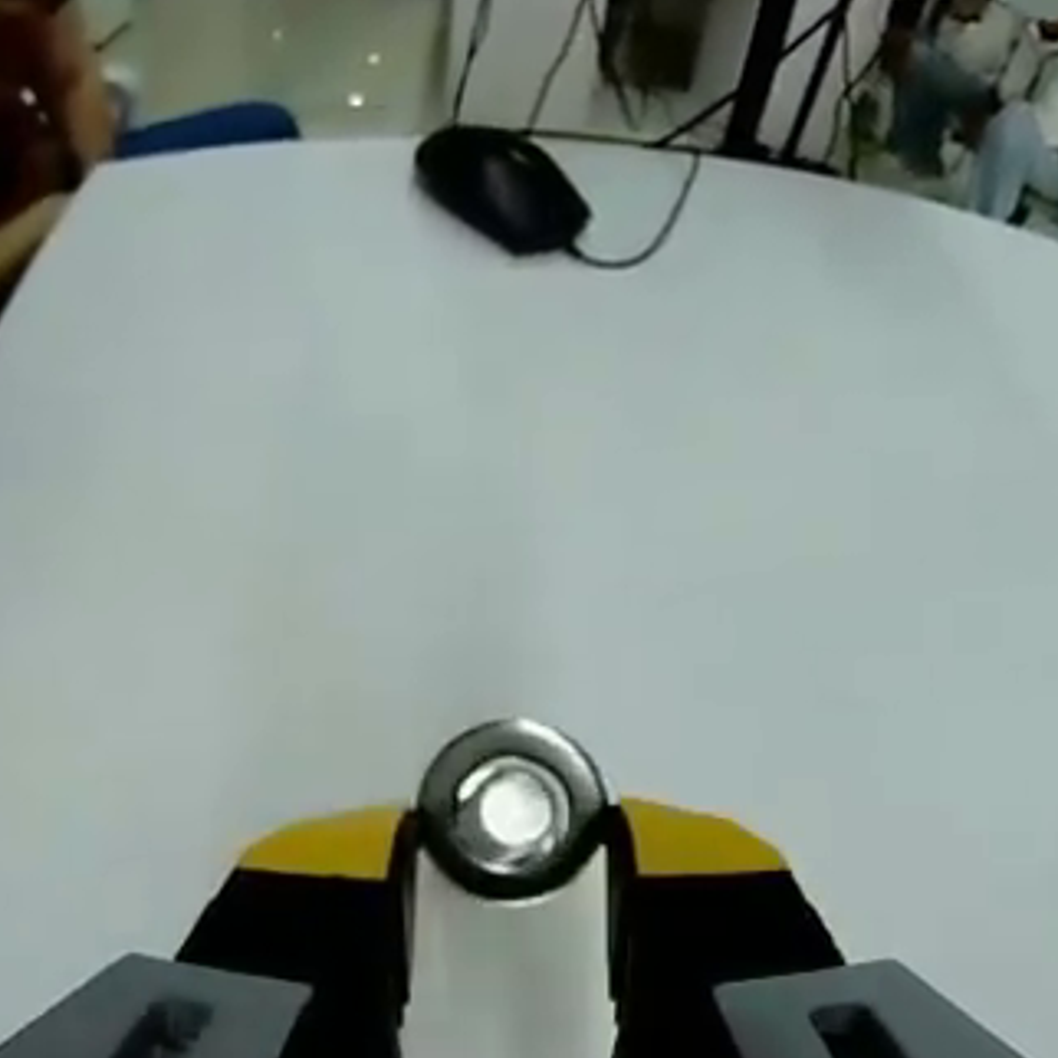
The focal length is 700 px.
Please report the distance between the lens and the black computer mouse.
I'd say 32.4 cm.

